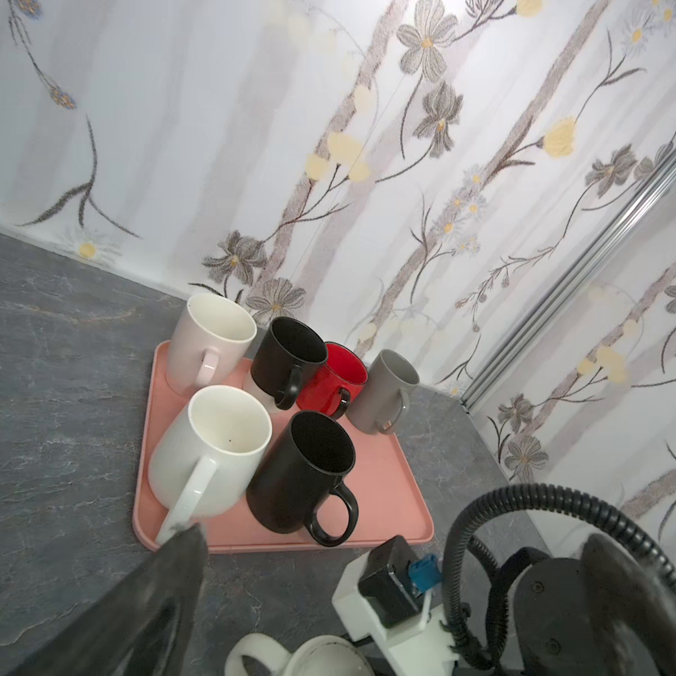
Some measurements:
> Should a rope on the handle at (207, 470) be pulled rightwards to centre it in the frame?
Yes
> From the wrist camera's view, which side of the handle faces toward the gripper: right or left?
Right
> To back off from the black mug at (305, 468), should the gripper head right or left in the camera's view?
Right
